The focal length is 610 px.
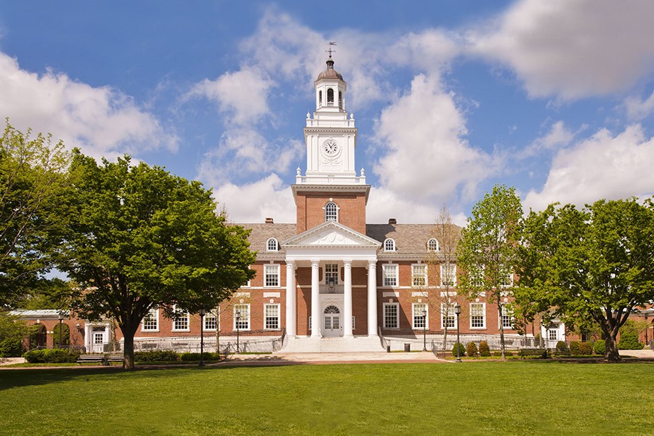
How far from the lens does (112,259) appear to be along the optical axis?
98.7 ft

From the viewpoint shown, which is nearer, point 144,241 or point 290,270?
point 144,241

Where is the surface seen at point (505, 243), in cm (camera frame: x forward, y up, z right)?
(3709, -154, 1094)

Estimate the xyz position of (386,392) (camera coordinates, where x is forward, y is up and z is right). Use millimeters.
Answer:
(20500, -5921, 2031)

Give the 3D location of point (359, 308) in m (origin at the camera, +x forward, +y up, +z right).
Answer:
(54.31, -8.12, 2.90)

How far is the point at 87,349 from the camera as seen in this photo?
51000 mm

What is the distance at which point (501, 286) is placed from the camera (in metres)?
37.9

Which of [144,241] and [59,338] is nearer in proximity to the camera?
[144,241]

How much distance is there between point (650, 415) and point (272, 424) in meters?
9.98

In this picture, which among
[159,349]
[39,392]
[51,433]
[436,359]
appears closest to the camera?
[51,433]

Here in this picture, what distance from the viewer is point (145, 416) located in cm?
1603

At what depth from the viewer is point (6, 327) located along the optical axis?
46.6 m

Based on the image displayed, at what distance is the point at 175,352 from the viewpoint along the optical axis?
143 ft

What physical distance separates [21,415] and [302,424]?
7.60 m

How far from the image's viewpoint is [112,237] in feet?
98.4

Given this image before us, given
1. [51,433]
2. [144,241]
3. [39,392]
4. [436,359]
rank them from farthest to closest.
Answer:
[436,359], [144,241], [39,392], [51,433]

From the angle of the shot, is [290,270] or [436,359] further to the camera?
[290,270]

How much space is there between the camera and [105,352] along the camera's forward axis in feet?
144

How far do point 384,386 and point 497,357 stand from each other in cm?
1919

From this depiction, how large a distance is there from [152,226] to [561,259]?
21232 millimetres

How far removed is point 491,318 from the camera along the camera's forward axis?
56.5m

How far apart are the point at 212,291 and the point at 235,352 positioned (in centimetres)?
1457

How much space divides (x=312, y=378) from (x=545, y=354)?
2036 cm
